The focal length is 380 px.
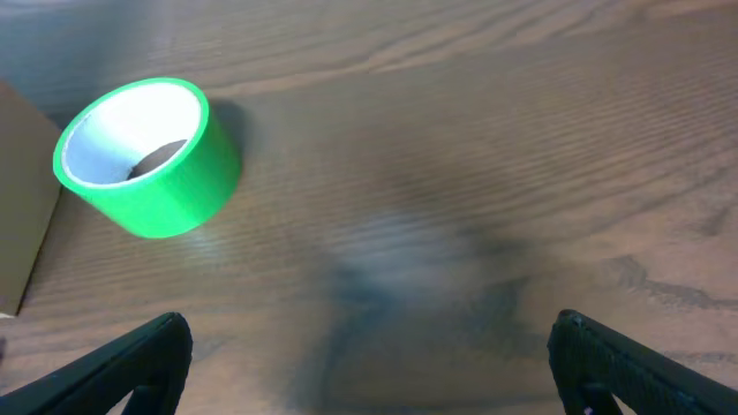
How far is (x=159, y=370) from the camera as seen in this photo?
84 millimetres

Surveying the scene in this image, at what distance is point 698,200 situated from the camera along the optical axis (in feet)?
0.676

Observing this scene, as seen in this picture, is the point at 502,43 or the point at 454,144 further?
the point at 502,43

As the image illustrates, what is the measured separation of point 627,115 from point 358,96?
181 mm

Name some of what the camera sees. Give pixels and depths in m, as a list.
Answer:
- green tape roll (144,156): 0.267 m

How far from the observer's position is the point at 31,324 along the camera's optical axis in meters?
0.208

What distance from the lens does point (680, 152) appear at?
223 millimetres

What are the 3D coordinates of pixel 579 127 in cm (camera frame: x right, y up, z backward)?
(13.9, 5.1, -24.1)

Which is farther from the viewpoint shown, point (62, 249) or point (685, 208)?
point (62, 249)

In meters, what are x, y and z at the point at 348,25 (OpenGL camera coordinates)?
(-0.015, 0.156, -0.324)

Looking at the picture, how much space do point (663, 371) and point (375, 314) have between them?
0.138 meters

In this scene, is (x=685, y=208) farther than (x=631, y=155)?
No

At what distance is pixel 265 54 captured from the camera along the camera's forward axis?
1.030 ft

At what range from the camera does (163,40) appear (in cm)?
34.0

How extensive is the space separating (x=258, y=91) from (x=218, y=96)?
0.033 m

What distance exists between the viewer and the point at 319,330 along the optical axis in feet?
0.624

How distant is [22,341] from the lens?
20.3 cm

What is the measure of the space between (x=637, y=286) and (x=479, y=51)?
0.197 m
